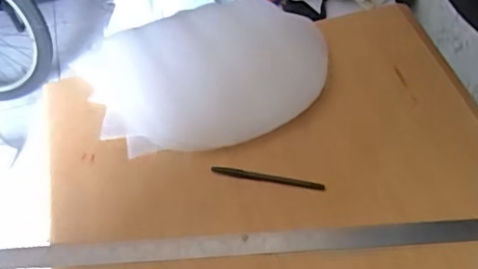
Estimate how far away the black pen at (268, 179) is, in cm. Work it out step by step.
Opposite edges: (210, 169), (325, 187)
True size parallel to the image plane ≈ 15.0 cm
Size in the image = √((325 − 210)² + (187 − 169)²) = 116 px
Focal length ≈ 550 px
Distance from the camera = focal length × true size ÷ size in the image = 550 × 15.0 ÷ 116 = 71.1 cm
